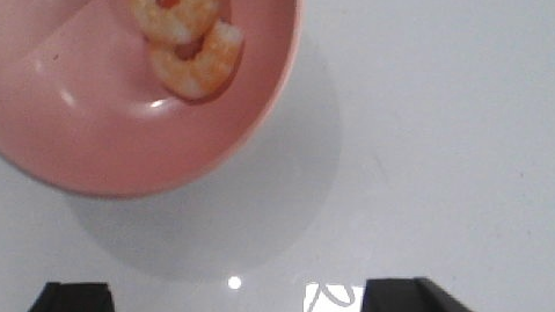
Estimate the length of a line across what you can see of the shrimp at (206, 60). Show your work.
Actual span ≈ 3.9 cm
Opposite edges: (158, 77), (240, 49)
Span in the image = √((240 − 158)² + (77 − 49)²) = 87 px
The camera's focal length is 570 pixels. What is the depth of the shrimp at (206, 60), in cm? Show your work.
Depth = focal length × actual span / span in the image = 570 × 3.9 / 87 = 25.6 cm
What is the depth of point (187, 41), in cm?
25.1
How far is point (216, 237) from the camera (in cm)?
27.1
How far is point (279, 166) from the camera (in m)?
0.27
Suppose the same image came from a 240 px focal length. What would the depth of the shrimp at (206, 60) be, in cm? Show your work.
Depth = focal length × actual span / span in the image = 240 × 3.9 / 87 = 10.8 cm
